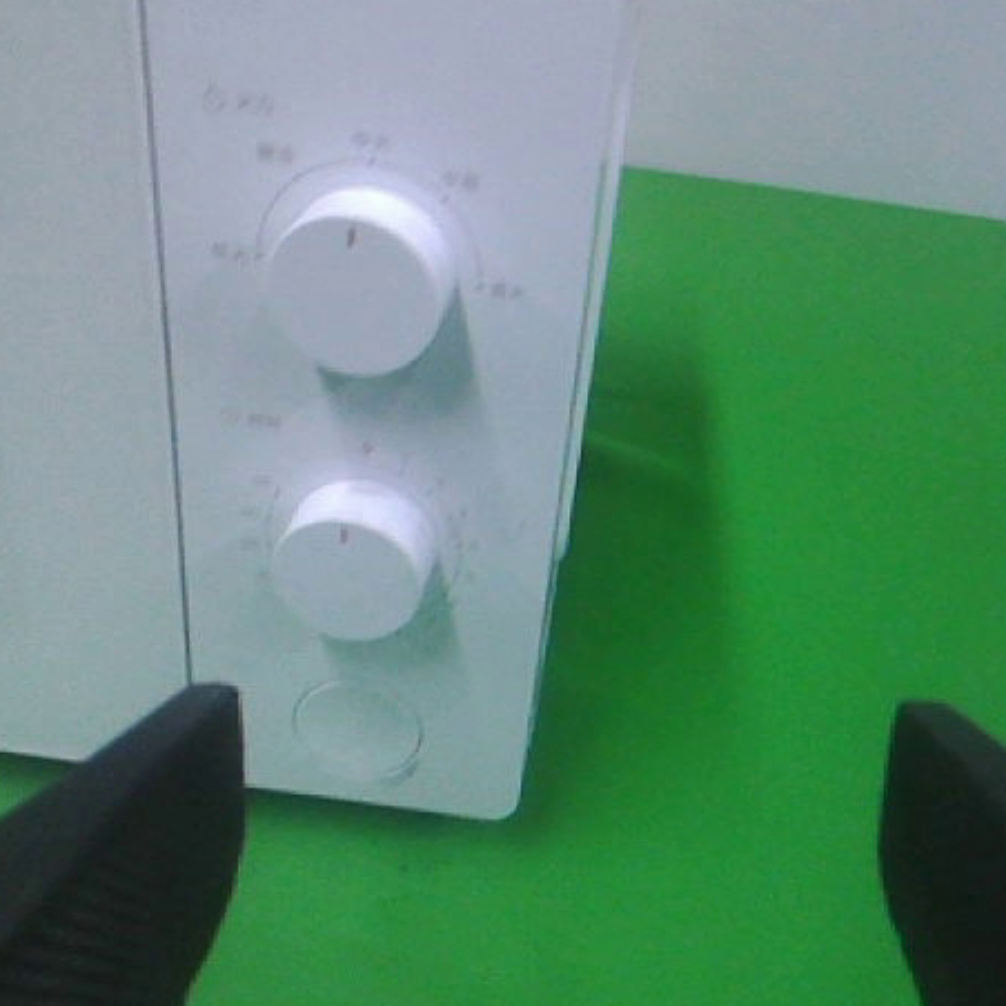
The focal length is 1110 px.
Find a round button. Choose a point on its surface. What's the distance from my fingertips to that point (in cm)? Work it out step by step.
Where the fingertips would meet: at (578, 771), depth ≈ 12.0 cm
Round button: at (359, 733), depth ≈ 30.7 cm
Forward = object depth - fingertip depth = 30.7 - 12.0 = 18.7 cm
Right of the fingertips ≈ -6.0 cm
Down from the fingertips ≈ 3.8 cm
Distance = √(forward² + right² + down²) = √(18.7² + (-6.0)² + 3.8²) = 20.0 cm
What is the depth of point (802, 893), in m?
0.34
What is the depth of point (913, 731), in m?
0.12
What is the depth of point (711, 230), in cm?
88.8
